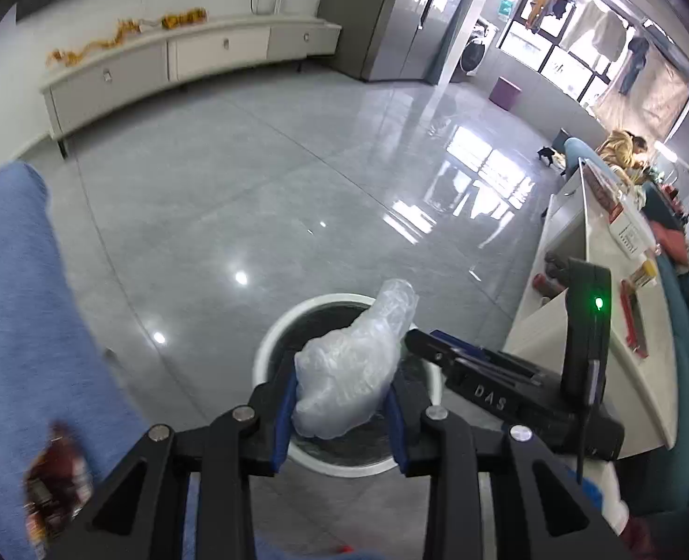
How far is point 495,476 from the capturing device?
0.205 ft

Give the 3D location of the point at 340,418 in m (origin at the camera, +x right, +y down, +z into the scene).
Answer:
(-0.001, 0.049, 0.094)

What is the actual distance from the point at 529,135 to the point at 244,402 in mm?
3347

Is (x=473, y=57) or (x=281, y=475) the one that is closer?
(x=281, y=475)

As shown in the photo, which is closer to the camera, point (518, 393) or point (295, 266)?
point (518, 393)

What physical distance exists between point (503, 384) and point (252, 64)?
70.95 inches

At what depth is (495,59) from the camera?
8.003ft

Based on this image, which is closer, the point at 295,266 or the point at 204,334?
the point at 204,334

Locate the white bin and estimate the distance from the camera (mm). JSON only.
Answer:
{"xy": [269, 339], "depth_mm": 345}

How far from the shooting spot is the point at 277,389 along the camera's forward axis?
94 mm

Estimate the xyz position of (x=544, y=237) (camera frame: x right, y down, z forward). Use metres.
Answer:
(0.770, -0.165, 0.900)

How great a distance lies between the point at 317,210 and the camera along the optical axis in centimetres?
85.4

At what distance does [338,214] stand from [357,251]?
0.145 m

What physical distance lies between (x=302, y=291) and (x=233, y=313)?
0.177 meters

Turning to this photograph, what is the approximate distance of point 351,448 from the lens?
36.8cm

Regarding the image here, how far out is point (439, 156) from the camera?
4.166 ft

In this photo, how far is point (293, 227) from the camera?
79.7 cm

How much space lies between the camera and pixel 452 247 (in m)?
0.922
